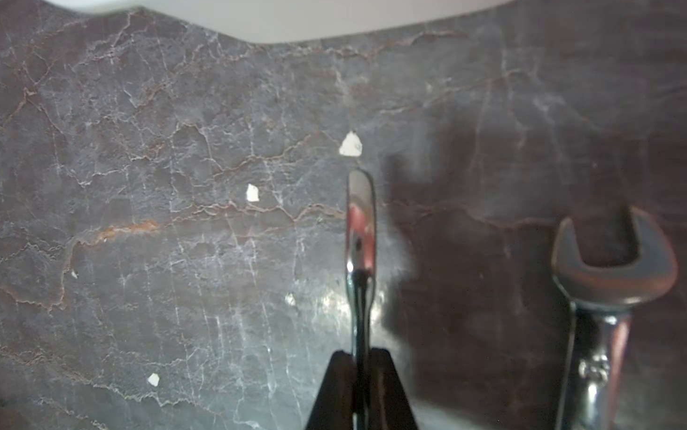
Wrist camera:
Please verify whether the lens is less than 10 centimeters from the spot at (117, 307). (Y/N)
N
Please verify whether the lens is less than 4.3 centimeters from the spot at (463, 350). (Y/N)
N
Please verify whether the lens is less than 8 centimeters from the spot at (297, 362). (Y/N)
N
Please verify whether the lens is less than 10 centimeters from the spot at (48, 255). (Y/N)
N
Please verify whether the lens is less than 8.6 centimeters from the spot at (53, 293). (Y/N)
N
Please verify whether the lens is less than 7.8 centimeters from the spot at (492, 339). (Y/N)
N
